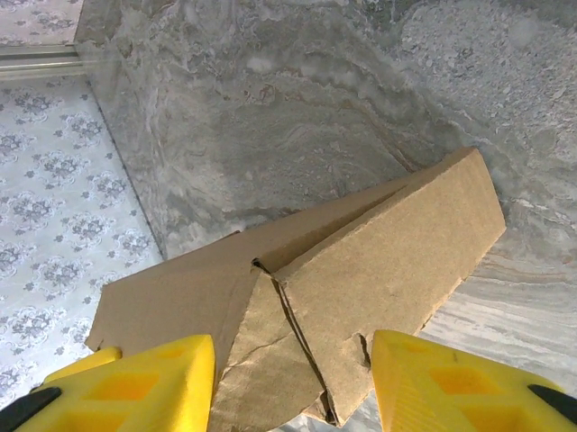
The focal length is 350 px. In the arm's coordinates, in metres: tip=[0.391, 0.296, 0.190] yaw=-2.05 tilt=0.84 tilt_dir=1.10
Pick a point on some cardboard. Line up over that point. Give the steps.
Cardboard: pixel (291, 294)
Spot straight below the gripper: (517, 186)
Error right in the image ≈ -0.012 m
Error up in the image ≈ 0.006 m (measured parallel to the ground, though from here the point appears below the landing spot)
Image right, in the arm's axes = (cos(yaw), sin(yaw)) = (cos(-2.05), sin(-2.05)) = (-0.461, -0.887)
Image up, in the arm's axes = (-sin(yaw), cos(yaw)) = (0.887, -0.461)
Move = error right × image right + error up × image up = -0.012 × (-0.461, -0.887) + 0.006 × (0.887, -0.461) = (0.011, 0.008) m
New position = tip + move = (0.391, 0.296) + (0.011, 0.008) = (0.402, 0.304) m
Distance to move = √(0.011² + 0.008²) = 0.014 m
Lined up before moving (within 0.02 m)? 0.014 < 0.02, so yes
